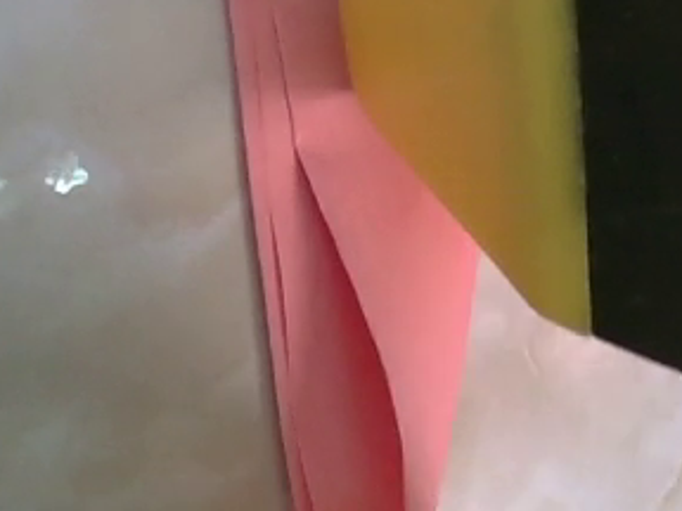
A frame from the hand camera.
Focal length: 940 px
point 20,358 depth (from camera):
0.08 m
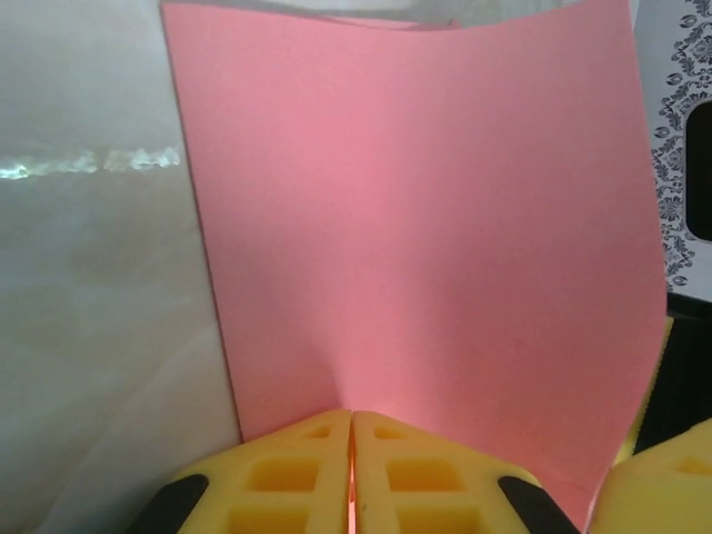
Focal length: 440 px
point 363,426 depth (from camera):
0.08 m
